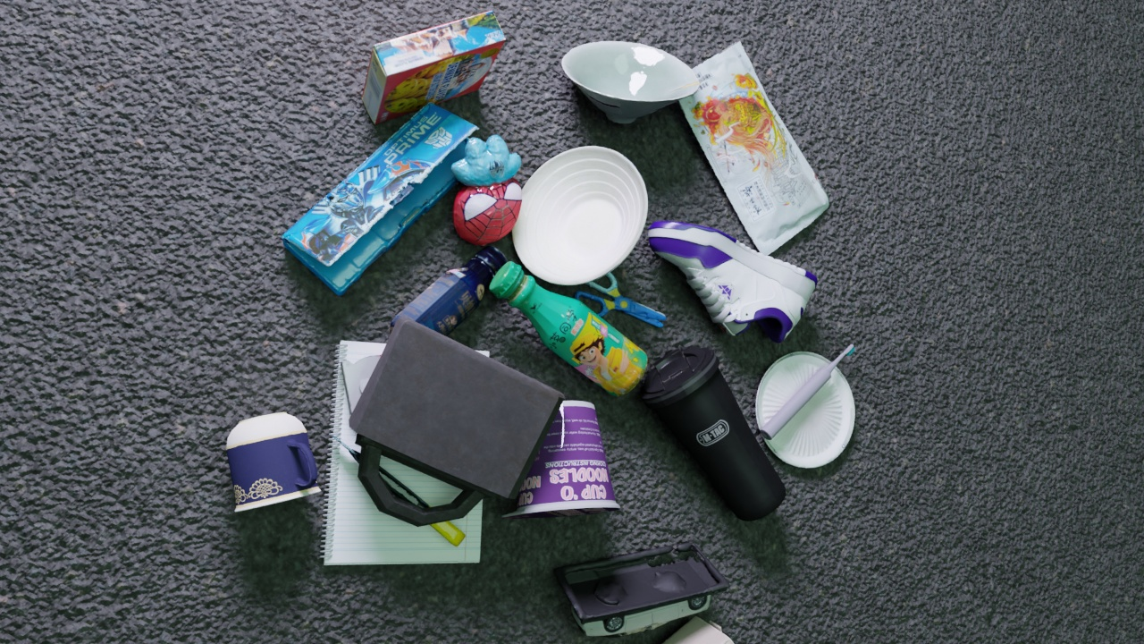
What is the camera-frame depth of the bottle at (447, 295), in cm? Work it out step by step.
Opposite edges: (391, 327), (504, 255)
Real size parallel to the image plane ≈ 15.5 cm
Size in the image = √((504 - 391)² + (327 - 255)²) = 134 px
Focal length ≈ 820 px
Depth = focal length × real size / size in the image = 820 × 15.5 / 134 = 94.9 cm
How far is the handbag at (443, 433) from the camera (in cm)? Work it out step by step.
Opposite edges: (360, 396), (526, 477)
Real size parallel to the image plane ≈ 19.9 cm
Size in the image = √((526 - 360)² + (477 - 396)²) = 185 px
Depth = focal length × real size / size in the image = 820 × 19.9 / 185 = 88.2 cm
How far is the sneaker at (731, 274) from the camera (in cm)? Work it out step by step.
Opposite edges: (646, 234), (804, 307)
Real size parallel to the image plane ≈ 22.5 cm
Size in the image = √((804 - 646)² + (307 - 234)²) = 174 px
Depth = focal length × real size / size in the image = 820 × 22.5 / 174 = 106.0 cm
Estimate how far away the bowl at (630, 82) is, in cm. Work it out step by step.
Opposite edges: (567, 76), (697, 77)
Real size parallel to the image plane ≈ 16.8 cm
Size in the image = √((697 - 567)² + (77 - 76)²) = 130 px
Depth = focal length × real size / size in the image = 820 × 16.8 / 130 = 106.0 cm
